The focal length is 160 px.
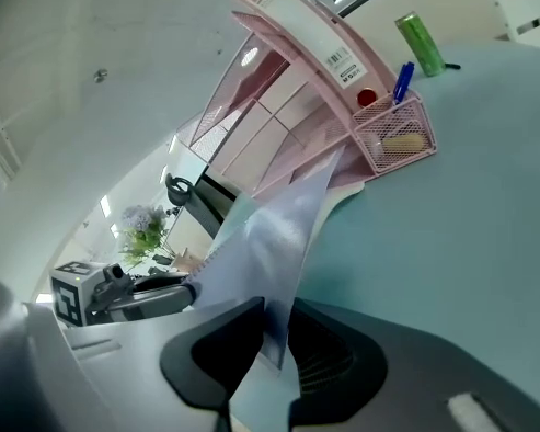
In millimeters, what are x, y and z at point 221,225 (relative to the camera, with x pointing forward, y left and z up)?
(844, 252, -48)

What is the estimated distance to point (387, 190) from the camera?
0.188 metres

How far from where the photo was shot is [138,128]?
7.350 feet

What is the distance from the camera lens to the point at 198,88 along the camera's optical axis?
319.7cm

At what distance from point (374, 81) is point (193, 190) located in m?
0.857

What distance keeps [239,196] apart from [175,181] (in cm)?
40.0

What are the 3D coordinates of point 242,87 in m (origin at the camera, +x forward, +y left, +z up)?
(0.263, 0.054, 0.242)

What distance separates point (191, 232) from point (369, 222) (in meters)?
1.591

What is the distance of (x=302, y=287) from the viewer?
0.212 m

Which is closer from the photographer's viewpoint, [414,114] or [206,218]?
[414,114]

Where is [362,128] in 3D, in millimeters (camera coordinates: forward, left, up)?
(170, -111, 107)

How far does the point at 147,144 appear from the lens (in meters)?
2.398

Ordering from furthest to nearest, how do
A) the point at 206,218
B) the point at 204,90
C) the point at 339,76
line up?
the point at 204,90 → the point at 206,218 → the point at 339,76

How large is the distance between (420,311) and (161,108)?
396.1cm

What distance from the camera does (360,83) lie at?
0.562 ft

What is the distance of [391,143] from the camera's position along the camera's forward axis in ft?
0.602

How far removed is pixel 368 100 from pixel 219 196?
0.981 m

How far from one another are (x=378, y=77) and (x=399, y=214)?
0.185 metres

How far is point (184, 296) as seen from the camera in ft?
0.515

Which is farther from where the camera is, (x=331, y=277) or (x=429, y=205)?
(x=331, y=277)

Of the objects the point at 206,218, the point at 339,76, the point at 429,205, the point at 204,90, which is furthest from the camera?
the point at 204,90

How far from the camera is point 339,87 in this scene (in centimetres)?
18.7
